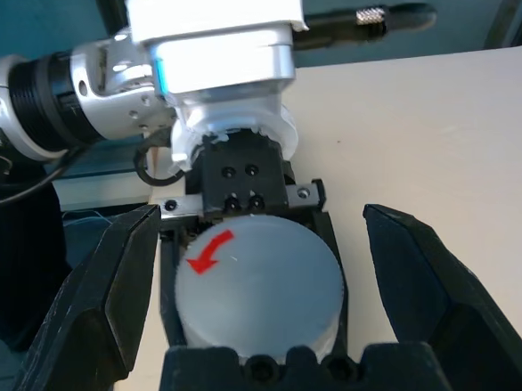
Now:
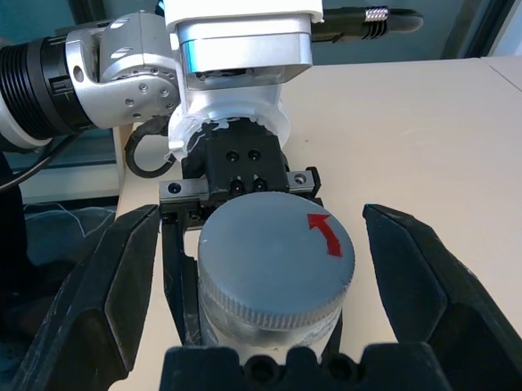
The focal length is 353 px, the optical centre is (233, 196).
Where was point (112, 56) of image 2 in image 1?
[114, 69]
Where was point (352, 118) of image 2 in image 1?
[380, 118]
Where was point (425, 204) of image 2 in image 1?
[460, 207]
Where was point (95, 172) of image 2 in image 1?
[128, 179]
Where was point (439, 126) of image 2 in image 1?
[477, 122]
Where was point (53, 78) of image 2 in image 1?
[60, 94]
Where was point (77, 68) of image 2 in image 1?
[81, 82]
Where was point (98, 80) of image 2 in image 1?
[103, 93]
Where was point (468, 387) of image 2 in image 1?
on the gripper
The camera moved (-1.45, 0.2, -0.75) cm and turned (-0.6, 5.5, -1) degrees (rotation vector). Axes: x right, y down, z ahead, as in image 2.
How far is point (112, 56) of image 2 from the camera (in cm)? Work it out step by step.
Same point in image 1: (114, 69)
Lens distortion: small
With the camera's turn undone = (114, 69) rotated by (0.6, -5.5, 1) degrees = (77, 57)
Parallax in x = 77 - 112 = -35 px
Pixels from centre = 77 - 233 = -156 px
Depth = (focal length · move right - pixels from centre · move ahead) / parallax = (353 · (-1.45) - (-156) · (-0.75)) / (-35) = (-511.85 - 117) / (-35) = -628.85 / (-35) = 18.0 cm
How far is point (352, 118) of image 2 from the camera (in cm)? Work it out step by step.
Same point in image 1: (380, 118)
Lens distortion: small
With the camera's turn undone = (380, 118) rotated by (0.6, -5.5, 1) degrees = (343, 119)
Parallax in x = 343 - 352 = -9 px, too small to triangulate
Depth by eye ≈ 49.9 cm
